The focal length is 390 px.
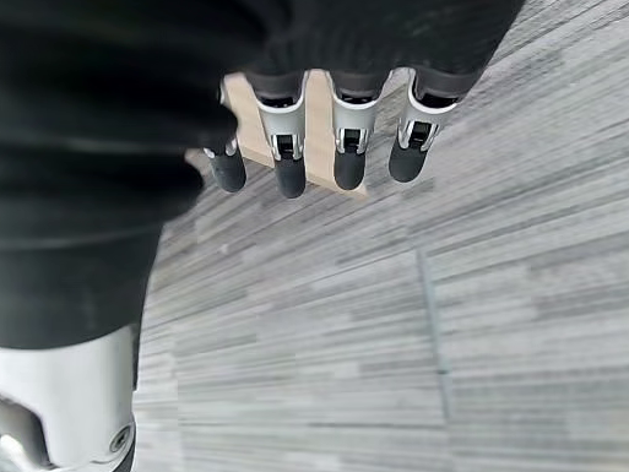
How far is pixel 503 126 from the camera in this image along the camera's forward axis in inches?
25.87

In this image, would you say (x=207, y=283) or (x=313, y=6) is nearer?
(x=313, y=6)

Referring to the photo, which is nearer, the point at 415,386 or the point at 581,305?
the point at 581,305

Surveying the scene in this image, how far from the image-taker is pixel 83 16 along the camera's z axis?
0.04 meters

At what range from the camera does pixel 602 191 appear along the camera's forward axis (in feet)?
1.85

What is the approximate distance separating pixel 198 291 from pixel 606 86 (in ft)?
3.22

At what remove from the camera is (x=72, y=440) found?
6.8 cm

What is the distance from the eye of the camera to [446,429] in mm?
653

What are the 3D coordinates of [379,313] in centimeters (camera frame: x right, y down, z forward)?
(12.5, 15.1, 75.0)

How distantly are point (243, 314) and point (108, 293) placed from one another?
0.96 m

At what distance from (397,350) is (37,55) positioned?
29.23 inches

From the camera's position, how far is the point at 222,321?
1033 mm

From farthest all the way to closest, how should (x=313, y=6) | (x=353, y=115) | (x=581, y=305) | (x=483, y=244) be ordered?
1. (x=483, y=244)
2. (x=581, y=305)
3. (x=353, y=115)
4. (x=313, y=6)

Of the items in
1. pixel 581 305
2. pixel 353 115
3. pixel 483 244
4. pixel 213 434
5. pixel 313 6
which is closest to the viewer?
pixel 313 6

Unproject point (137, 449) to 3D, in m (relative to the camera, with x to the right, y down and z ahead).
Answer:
(-0.629, 0.762, 1.260)

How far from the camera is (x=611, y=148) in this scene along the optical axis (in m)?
0.57

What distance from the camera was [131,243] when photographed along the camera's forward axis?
5.9 centimetres

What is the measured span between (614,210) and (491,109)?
0.774ft

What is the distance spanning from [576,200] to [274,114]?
23.14 inches

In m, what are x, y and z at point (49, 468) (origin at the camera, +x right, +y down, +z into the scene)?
(-0.056, 0.050, 0.073)

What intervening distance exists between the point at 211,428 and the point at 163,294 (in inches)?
17.99

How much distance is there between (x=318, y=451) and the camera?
2.646ft

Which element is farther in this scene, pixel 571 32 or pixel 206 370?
pixel 206 370
